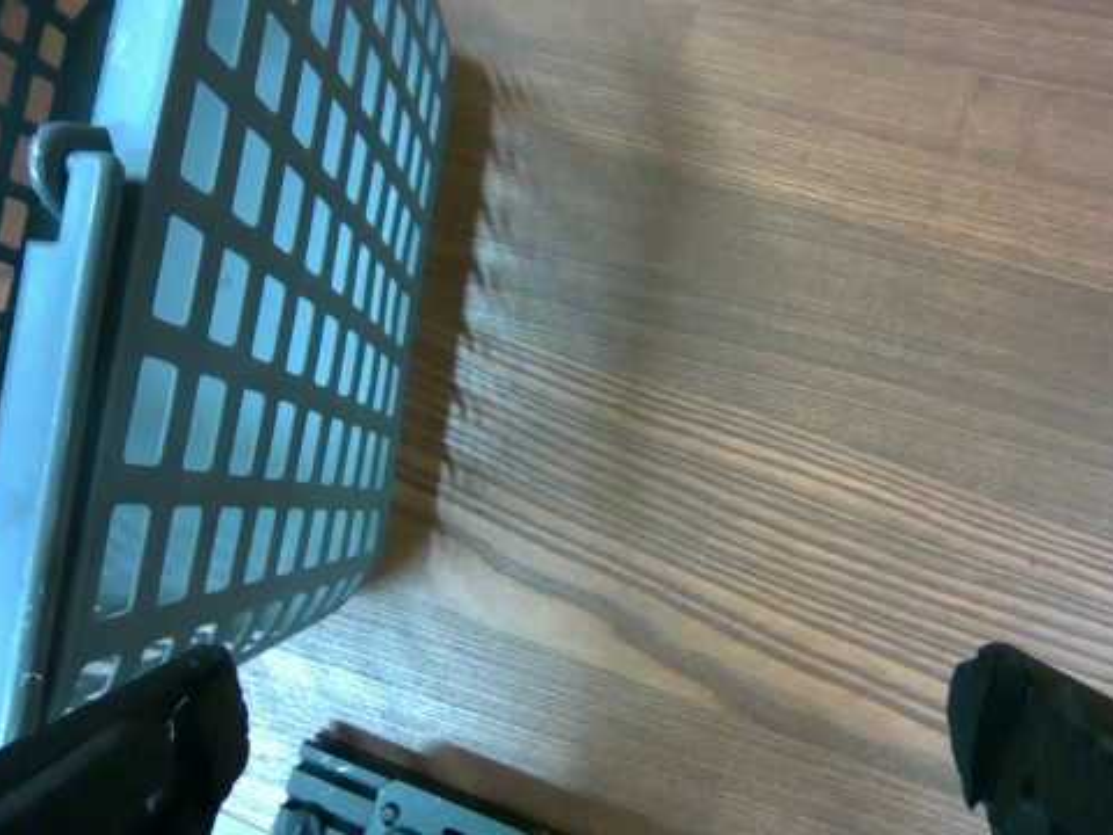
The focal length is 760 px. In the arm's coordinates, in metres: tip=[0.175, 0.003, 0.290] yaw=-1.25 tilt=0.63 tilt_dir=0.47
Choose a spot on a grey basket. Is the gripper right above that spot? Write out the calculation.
Grey basket: at (214, 349)
Spot straight below the gripper: (669, 578)
Offset right in the picture ≈ -0.118 m
Offset up in the picture ≈ 0.069 m
Picture right, in the arm's axes = (cos(yaw), sin(yaw)) = (cos(-1.25), sin(-1.25)) = (0.315, -0.949)
Picture up, in the arm's axes = (-sin(yaw), cos(yaw)) = (0.949, 0.315)
Move = offset right · picture right + offset up · picture up = -0.118 · (0.315, -0.949) + 0.069 · (0.949, 0.315) = (0.028, 0.134) m
New position = tip + move = (0.175, 0.003) + (0.028, 0.134) = (0.203, 0.137) m
Length of the move = √(0.028² + 0.134²) = 0.137 m
Lined up (within 0.02 m)? 0.137 ≥ 0.02, so no
